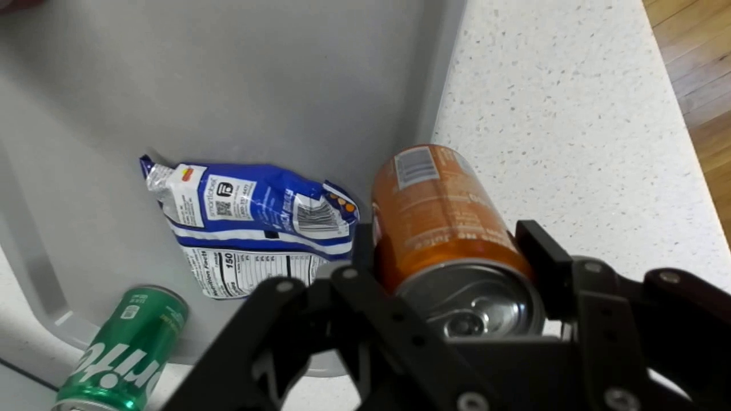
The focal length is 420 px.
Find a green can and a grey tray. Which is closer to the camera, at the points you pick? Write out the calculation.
Green can: at (110, 383), depth ~ 28.7 cm
Grey tray: at (295, 84), depth ~ 25.3 cm
Compare the depths: 25.3 < 28.7
Closer to the camera: grey tray
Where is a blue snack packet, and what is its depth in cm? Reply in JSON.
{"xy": [262, 223], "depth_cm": 27.1}
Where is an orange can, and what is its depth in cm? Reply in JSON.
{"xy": [453, 264], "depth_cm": 12.5}
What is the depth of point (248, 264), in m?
0.293
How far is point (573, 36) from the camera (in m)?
0.235
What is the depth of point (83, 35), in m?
0.242
